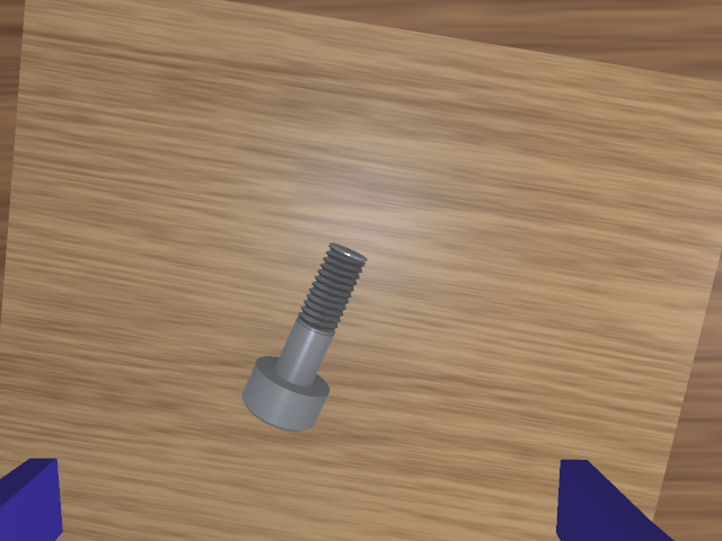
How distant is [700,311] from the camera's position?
21.8cm

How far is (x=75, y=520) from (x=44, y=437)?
3.9 cm

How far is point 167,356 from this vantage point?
0.225 m

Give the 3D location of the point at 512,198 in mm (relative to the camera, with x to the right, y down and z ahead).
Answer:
(59, -28, 214)

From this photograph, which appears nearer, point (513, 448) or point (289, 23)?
point (289, 23)

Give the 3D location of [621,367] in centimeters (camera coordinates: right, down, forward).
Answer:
(10.5, 4.0, 22.2)

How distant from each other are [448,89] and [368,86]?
0.100ft

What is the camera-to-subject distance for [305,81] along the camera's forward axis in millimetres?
210

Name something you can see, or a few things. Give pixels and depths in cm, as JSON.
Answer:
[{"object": "bolt", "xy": [307, 344], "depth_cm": 20.0}]

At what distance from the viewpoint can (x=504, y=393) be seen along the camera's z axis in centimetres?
22.5

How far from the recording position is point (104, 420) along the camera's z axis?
0.754 feet

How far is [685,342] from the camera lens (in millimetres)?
220

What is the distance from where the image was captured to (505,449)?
8.96 inches

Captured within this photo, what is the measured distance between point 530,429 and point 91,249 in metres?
0.193

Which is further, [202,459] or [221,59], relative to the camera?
[202,459]

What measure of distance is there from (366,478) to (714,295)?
159 millimetres

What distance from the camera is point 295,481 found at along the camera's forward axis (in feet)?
0.760
